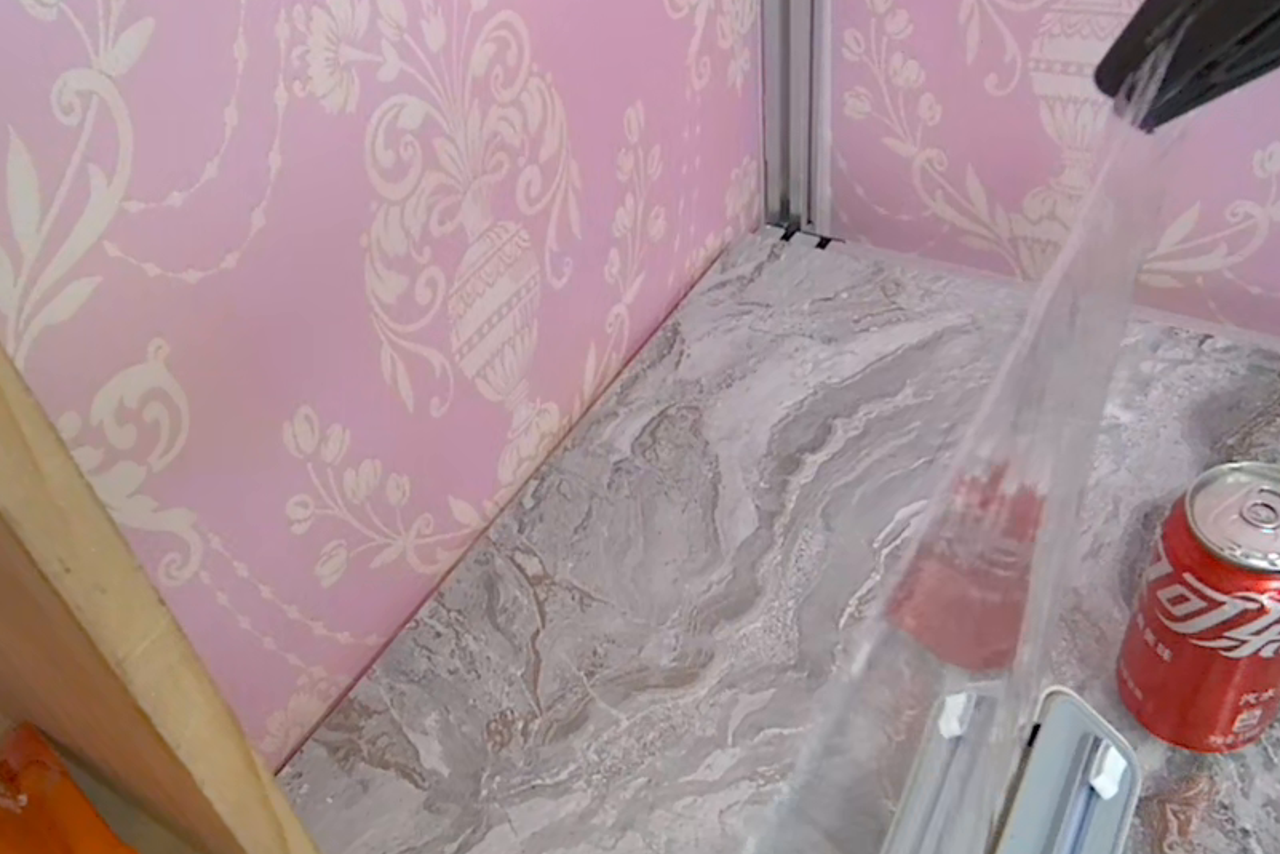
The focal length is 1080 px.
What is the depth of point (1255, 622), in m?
0.42
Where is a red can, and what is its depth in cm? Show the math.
Position in the image: (1250, 538)
Endpoints: (1185, 747), (1278, 467)
Span in pixels = sqrt((1278 - 1185)**2 + (747 - 467)**2) = 295 px
Physical span ~ 11.9 cm
Depth = focal length * physical span / span in pixels = 1080 * 11.9 / 295 = 43.6 cm
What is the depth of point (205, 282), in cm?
45.0
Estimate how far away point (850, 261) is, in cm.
76.7
